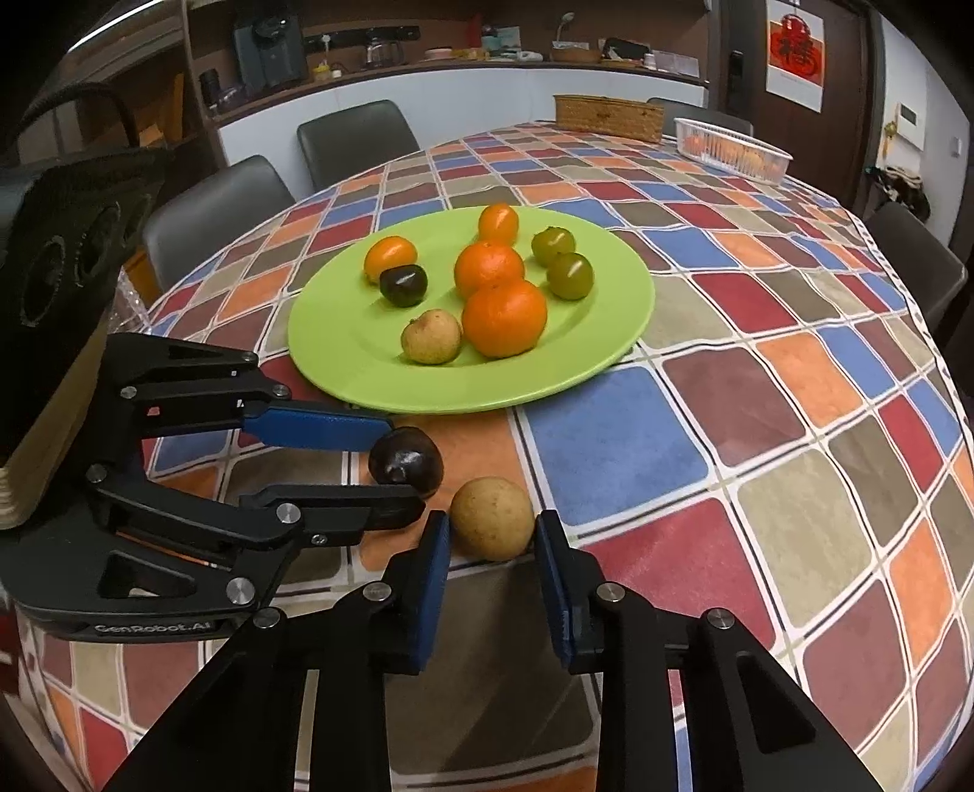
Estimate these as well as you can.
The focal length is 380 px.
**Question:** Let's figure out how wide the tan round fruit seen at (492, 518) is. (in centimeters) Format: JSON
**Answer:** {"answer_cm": 2.6}

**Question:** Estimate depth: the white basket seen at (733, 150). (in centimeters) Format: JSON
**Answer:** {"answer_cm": 45.8}

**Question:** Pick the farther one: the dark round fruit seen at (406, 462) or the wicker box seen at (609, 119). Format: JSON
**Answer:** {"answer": "wicker box"}

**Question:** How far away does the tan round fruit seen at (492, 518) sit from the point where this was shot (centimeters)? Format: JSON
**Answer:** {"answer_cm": 11.1}

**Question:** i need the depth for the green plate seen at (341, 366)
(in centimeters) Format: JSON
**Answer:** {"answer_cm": 17.0}

